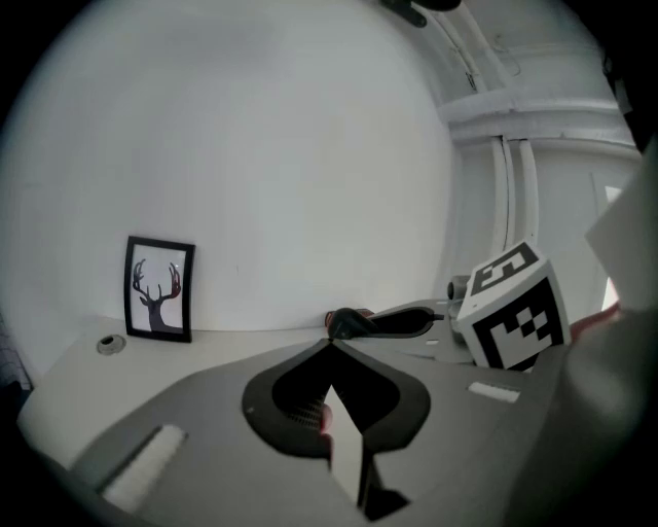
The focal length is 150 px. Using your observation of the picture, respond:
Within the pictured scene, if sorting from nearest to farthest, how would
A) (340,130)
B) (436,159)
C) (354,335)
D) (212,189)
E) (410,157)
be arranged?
(354,335), (212,189), (340,130), (410,157), (436,159)

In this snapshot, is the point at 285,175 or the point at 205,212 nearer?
the point at 205,212

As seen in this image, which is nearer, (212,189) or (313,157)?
(212,189)

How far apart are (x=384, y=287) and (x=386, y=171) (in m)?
0.443

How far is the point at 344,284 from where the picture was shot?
0.490 meters

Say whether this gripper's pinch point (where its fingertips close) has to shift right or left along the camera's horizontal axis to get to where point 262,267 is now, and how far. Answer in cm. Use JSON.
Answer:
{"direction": "left", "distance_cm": 16.5}

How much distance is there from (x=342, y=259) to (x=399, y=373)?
0.412 meters

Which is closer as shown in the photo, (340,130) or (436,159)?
(340,130)

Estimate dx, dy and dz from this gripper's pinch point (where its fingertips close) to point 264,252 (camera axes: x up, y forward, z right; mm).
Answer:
(82, 238, -159)

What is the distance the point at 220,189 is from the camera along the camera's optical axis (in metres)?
0.272

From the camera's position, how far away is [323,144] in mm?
362

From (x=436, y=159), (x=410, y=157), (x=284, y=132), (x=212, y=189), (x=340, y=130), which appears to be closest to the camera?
(x=212, y=189)

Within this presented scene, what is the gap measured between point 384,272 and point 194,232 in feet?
1.952

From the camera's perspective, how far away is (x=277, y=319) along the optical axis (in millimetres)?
391

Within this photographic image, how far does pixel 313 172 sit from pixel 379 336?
394mm

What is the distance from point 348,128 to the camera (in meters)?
0.385

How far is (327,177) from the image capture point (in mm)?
389

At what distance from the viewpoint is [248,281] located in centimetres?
33.8

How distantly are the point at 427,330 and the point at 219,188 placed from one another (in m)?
0.418

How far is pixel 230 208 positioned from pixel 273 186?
0.109 m

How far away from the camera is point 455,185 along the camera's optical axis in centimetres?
87.1

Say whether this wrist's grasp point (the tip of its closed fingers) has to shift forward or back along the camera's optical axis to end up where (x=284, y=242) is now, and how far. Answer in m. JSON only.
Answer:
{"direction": "forward", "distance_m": 0.258}

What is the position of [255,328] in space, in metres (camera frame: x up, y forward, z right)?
(-0.167, 0.364, -0.191)

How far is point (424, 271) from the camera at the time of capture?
0.758 metres

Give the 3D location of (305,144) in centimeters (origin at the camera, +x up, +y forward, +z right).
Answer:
(31.0, 34.0, -5.9)

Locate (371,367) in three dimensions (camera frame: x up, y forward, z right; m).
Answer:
(-0.051, 0.067, 0.021)

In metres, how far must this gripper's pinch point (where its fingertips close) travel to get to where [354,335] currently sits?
0.075
